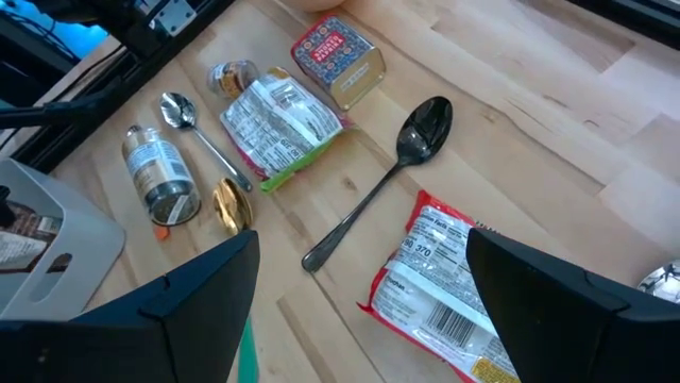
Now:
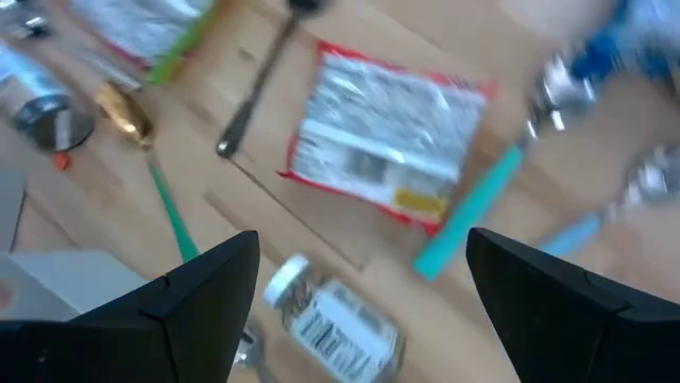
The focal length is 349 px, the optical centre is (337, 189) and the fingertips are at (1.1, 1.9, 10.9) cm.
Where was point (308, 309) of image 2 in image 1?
out of view
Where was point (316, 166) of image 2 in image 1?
[399, 311]
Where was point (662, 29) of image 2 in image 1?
out of view
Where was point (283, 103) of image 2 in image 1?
[374, 236]
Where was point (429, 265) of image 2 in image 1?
out of view
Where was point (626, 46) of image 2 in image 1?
out of view
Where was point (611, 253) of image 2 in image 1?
out of view
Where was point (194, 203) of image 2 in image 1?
[267, 305]
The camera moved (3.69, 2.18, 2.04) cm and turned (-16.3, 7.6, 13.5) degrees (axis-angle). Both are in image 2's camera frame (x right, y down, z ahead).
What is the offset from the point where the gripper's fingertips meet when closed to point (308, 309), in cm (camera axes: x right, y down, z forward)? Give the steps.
In image 1: out of view, so can't triangulate
Estimated depth ≈ 24.2 cm
Right of the camera = (x − centre x) × depth ÷ focal length = (308 − 337) × 24.2 ÷ 349 = -2.0 cm
Down from the camera = (y − centre y) × depth ÷ focal length = (309 − 189) × 24.2 ÷ 349 = 8.3 cm
Offset = (right, down, depth) − fingertips = (-2.0, 8.3, 24.2) − (1.1, 1.9, 10.9) = (-3.1, 6.4, 13.3) cm
Between the fingers? no
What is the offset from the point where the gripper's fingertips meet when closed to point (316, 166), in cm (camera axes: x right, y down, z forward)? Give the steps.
In image 1: (399, 311)
Lens distortion: small
With the camera's turn undone = (399, 311) rotated by (16.3, -7.6, -13.5) degrees = (364, 196)
Parallax in x = 364 − 316 = 48 px
Pixels from centre = 364 − 337 = 27 px
Depth = (focal length × move right − pixels from centre × move ahead) ÷ parallax = (349 × 3.69 − 27 × 2.04) ÷ 48 = (1287.81 − 55.08) ÷ 48 = 1232.73 ÷ 48 = 25.7 cm
Right of the camera = (x − centre x) × depth ÷ focal length = (316 − 337) × 25.7 ÷ 349 = -1.5 cm
Down from the camera = (y − centre y) × depth ÷ focal length = (166 − 189) × 25.7 ÷ 349 = -1.7 cm
Offset = (right, down, depth) − fingertips = (-1.5, -1.7, 25.7) − (1.1, 1.9, 10.9) = (-2.6, -3.6, 14.8) cm
Between the fingers? no
